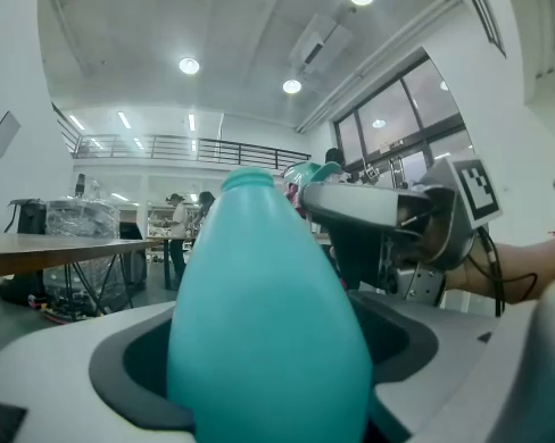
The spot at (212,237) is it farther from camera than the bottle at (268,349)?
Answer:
Yes
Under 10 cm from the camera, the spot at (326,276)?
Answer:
Yes
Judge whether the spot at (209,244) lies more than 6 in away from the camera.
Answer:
No
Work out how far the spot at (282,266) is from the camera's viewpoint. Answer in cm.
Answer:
6.2 cm
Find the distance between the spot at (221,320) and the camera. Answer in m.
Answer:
0.053 m
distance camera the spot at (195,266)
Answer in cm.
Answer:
6.4 cm
